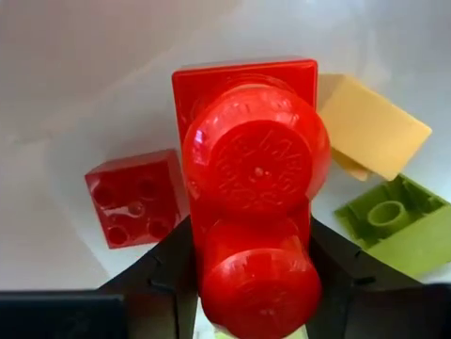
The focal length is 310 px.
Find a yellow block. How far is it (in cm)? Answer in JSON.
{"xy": [377, 135], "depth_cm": 9.0}
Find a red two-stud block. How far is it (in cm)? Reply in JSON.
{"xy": [134, 184], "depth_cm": 11.2}
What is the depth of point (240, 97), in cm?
6.2
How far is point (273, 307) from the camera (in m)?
0.062
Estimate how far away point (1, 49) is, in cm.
12.2
